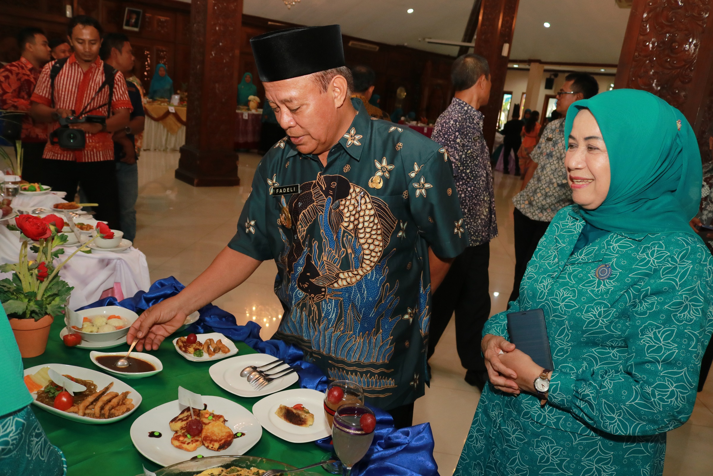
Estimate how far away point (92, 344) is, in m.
1.36
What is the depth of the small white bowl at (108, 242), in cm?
237.5
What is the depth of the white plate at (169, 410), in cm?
104.3
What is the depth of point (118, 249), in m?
2.42
